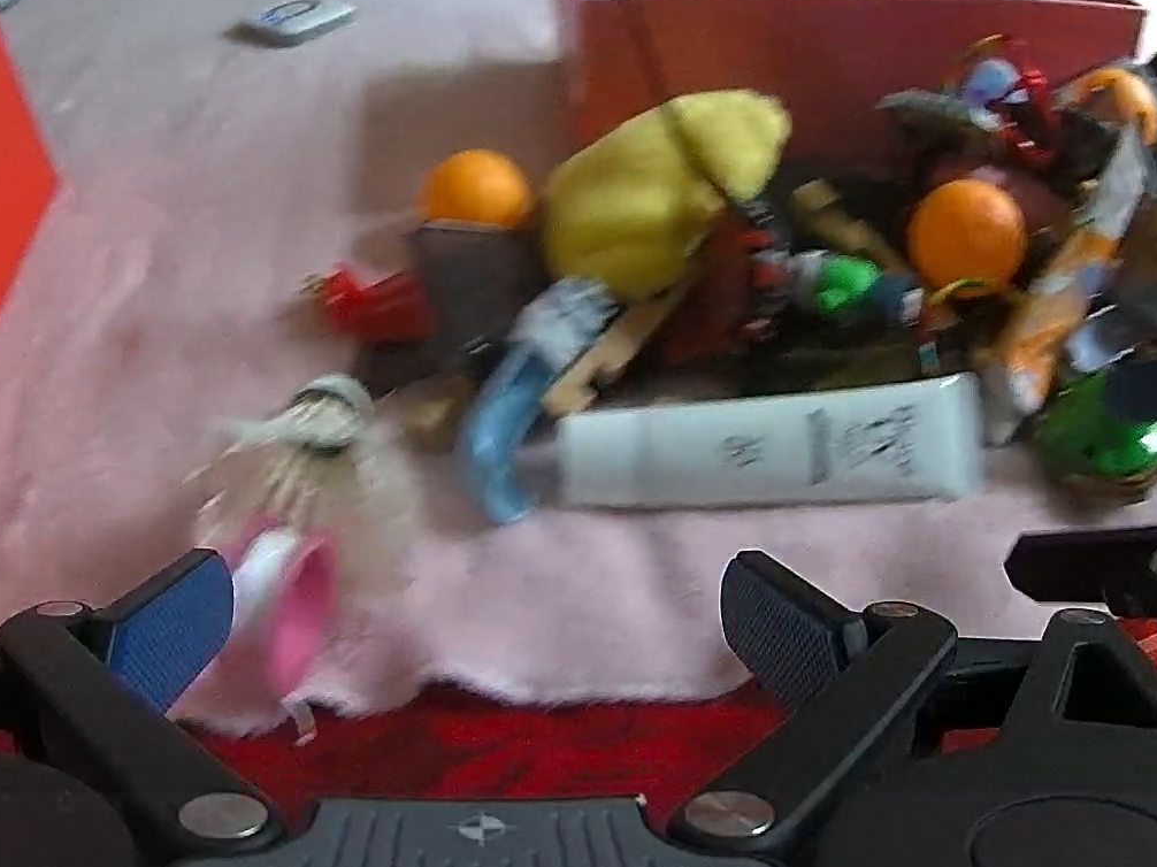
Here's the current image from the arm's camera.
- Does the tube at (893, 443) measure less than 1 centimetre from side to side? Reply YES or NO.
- NO.
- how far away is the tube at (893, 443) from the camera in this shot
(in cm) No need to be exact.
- About 23 centimetres.
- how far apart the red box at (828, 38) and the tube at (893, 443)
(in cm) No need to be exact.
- approx 17 centimetres
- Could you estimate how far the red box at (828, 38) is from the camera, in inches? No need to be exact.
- 12 inches or so.
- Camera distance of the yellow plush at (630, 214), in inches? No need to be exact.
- Around 11 inches.
